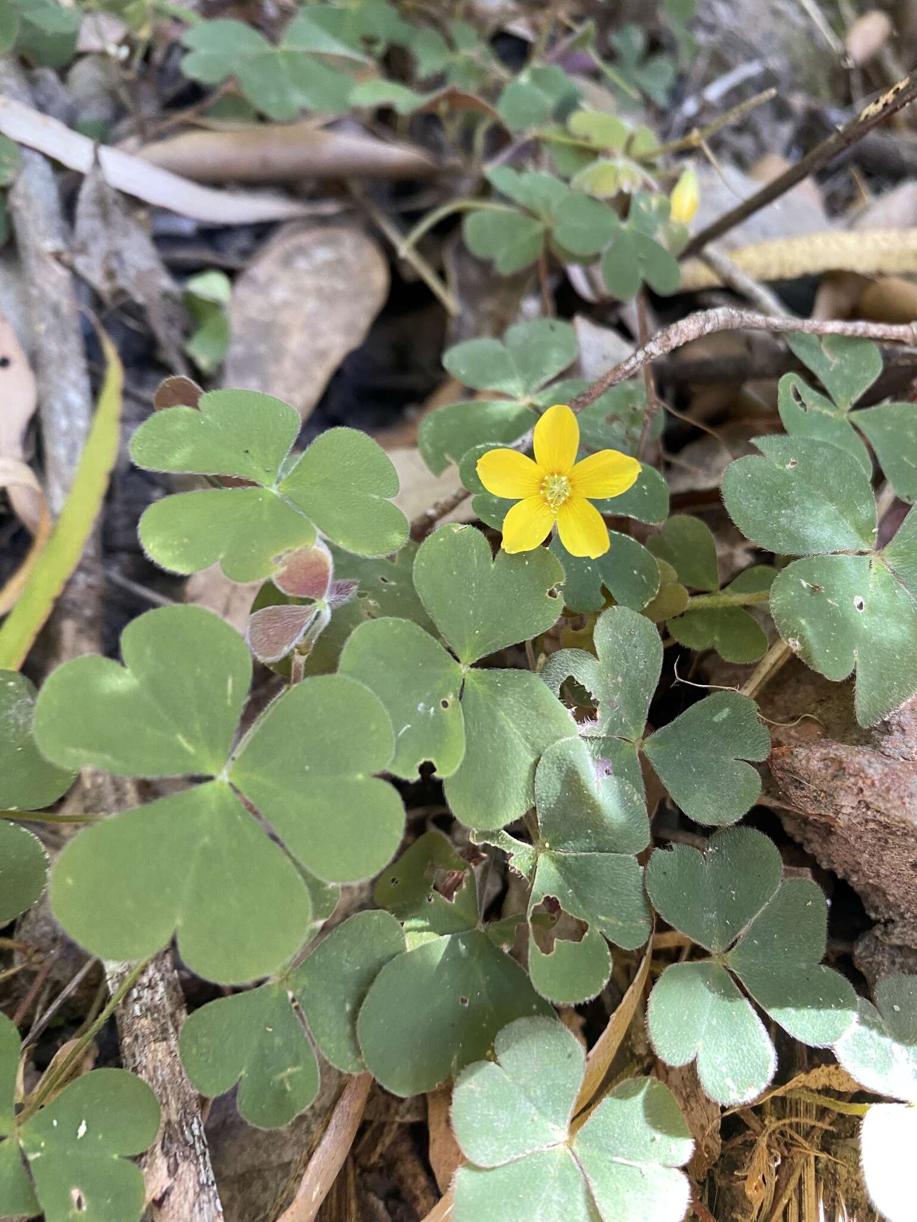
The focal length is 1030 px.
So how far away from us is the yellow oxalis flower in this picture?
(A) 10.7 cm
(B) 6.3 cm
=> A
Range to the dry brown leaf seen at <284, 154>?
(A) 17.4 cm
(B) 10.8 cm
(C) 28.0 cm
=> A
how far is the yellow oxalis flower seen at <556, 487> from the dry brown leaf seen at <284, 154> in real life
(A) 16.3 cm
(B) 10.1 cm
=> B
